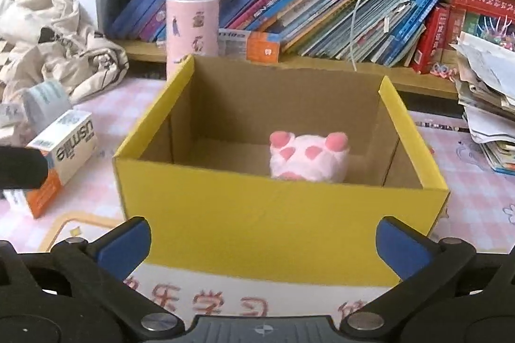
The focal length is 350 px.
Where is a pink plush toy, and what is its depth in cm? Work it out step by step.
Location: (305, 157)
Edge pixels: (271, 156), (347, 157)
Size in pixels = √((347 - 271)² + (157 - 156)²) = 76 px
Actual size ≈ 7.6 cm
Depth = focal length · actual size / size in pixels = 350 · 7.6 / 76 = 35.0 cm
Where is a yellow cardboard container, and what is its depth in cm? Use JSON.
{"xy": [266, 229], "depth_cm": 25.2}
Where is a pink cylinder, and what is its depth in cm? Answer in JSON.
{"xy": [191, 12], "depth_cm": 48.1}
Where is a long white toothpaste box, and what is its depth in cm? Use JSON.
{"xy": [67, 142], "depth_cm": 36.2}
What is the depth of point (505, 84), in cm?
41.1
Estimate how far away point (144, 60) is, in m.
0.668
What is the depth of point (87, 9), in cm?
55.9
